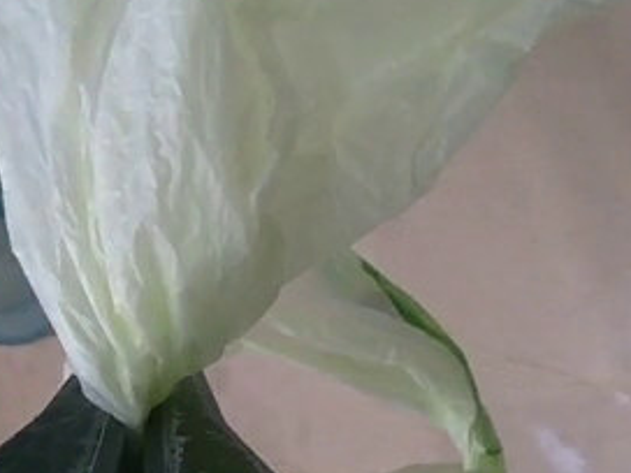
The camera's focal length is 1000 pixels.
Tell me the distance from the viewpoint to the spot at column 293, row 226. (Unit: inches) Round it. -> 5 inches
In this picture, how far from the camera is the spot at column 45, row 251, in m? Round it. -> 0.12 metres
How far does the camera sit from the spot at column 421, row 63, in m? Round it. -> 0.13 metres
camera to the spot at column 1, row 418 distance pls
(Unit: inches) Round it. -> 24 inches
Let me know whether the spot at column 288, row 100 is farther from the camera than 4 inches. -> Yes
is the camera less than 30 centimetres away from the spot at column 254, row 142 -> Yes
